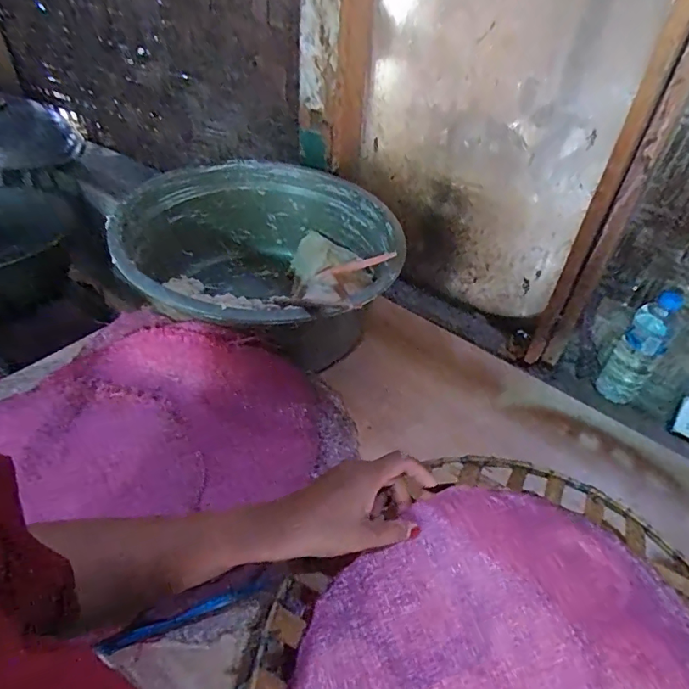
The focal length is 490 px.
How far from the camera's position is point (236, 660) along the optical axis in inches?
18.51

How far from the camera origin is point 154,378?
67.0 cm

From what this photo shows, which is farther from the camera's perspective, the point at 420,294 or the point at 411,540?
the point at 420,294

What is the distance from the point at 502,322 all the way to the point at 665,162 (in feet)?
1.224

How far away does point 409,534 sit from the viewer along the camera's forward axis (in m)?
0.418

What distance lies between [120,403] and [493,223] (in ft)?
2.160

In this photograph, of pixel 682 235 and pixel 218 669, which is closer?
pixel 218 669

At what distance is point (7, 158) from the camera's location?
1.684m

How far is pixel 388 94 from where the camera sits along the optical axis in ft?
2.800

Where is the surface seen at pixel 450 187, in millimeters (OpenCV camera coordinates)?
(190, -280, 872)

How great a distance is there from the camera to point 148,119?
5.008ft

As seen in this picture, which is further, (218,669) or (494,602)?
(218,669)

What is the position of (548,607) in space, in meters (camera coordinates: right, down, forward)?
(0.171, 0.220, 0.410)

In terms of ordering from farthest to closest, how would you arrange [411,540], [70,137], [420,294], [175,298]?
[70,137] > [420,294] > [175,298] > [411,540]

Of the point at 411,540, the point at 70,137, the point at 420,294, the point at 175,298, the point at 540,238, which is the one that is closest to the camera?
the point at 411,540

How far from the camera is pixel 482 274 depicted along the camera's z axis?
0.932 m

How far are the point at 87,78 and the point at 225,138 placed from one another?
0.801 meters

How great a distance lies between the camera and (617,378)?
888mm

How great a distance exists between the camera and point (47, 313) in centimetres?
144.9

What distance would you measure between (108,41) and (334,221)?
1.146 meters

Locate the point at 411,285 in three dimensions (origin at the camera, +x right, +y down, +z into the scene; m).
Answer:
(0.145, -0.126, 1.047)

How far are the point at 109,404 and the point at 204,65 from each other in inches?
37.18

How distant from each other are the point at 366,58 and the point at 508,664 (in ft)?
2.771
